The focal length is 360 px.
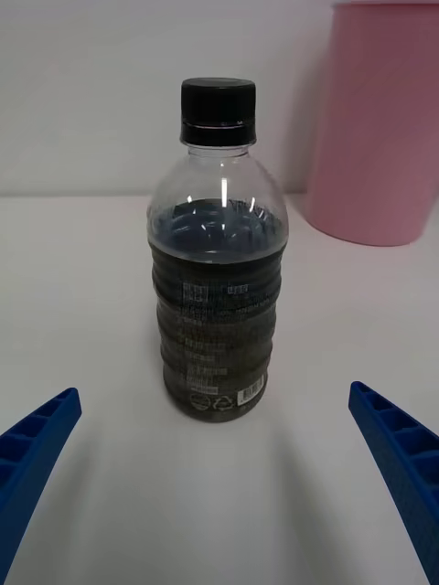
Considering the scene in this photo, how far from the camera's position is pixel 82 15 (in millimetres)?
402

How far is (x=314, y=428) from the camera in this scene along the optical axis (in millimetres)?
214

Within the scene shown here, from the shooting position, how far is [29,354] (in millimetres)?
263

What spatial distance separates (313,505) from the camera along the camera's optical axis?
0.584 ft

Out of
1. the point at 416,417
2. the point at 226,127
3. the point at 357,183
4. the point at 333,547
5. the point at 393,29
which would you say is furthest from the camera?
the point at 357,183

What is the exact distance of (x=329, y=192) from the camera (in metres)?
0.411

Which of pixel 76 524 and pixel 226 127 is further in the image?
pixel 76 524

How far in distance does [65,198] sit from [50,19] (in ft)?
0.680

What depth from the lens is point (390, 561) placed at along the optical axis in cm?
15.9

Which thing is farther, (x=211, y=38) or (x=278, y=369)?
(x=211, y=38)

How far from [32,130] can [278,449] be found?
19.30 inches

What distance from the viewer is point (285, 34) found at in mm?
422

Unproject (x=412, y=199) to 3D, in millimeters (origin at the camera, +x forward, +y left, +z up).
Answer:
(385, -210, 102)

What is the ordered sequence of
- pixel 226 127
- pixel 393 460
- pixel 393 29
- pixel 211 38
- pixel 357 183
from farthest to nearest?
pixel 211 38 → pixel 357 183 → pixel 393 29 → pixel 226 127 → pixel 393 460

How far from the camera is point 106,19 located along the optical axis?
0.405 meters

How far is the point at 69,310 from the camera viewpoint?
1.008 ft

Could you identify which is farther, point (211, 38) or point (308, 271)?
point (211, 38)

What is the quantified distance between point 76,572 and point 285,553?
0.304ft

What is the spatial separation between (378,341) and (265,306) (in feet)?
0.482

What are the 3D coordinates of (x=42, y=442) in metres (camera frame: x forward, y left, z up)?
(0.114, 0.056, -0.047)

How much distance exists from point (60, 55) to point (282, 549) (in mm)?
524

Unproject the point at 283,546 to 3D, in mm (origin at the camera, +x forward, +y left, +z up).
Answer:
(164, -30, -116)

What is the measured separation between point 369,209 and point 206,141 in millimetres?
303
